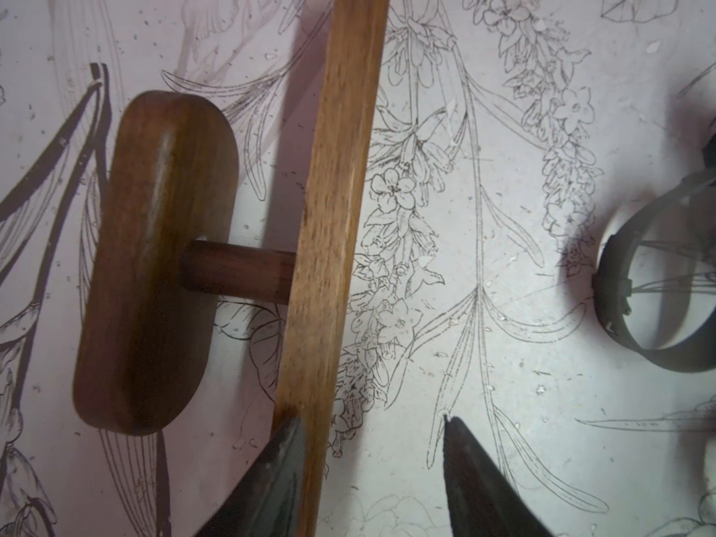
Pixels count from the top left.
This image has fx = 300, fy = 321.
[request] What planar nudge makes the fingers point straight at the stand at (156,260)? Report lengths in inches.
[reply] 3.0 left, 1.6 up
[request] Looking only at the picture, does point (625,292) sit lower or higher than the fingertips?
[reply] higher
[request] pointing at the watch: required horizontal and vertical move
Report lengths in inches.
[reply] 5.8 right, 1.6 up
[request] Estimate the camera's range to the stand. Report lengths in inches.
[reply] 4.2
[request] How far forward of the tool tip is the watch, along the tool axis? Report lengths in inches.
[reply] 2.4
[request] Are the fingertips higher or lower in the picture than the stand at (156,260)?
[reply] lower
